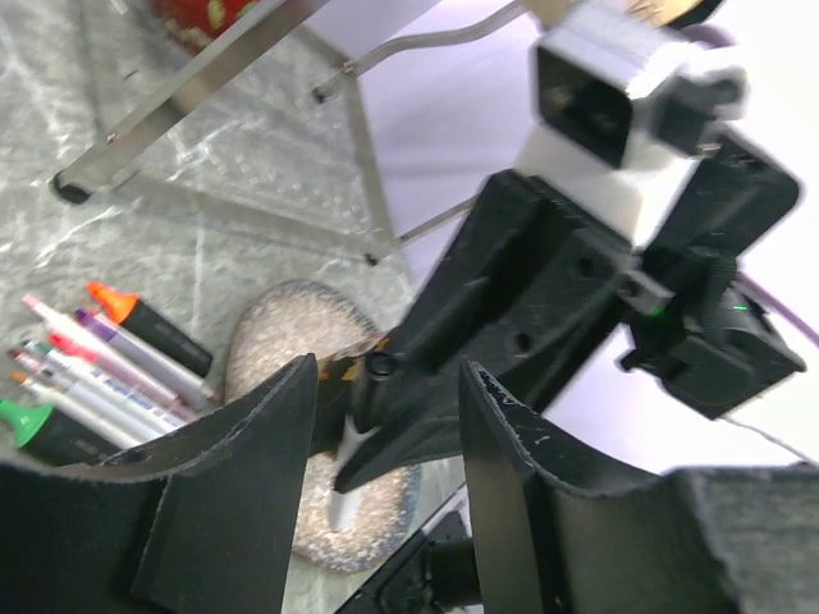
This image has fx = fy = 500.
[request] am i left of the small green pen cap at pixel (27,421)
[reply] No.
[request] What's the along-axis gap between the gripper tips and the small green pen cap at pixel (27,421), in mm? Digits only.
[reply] 36
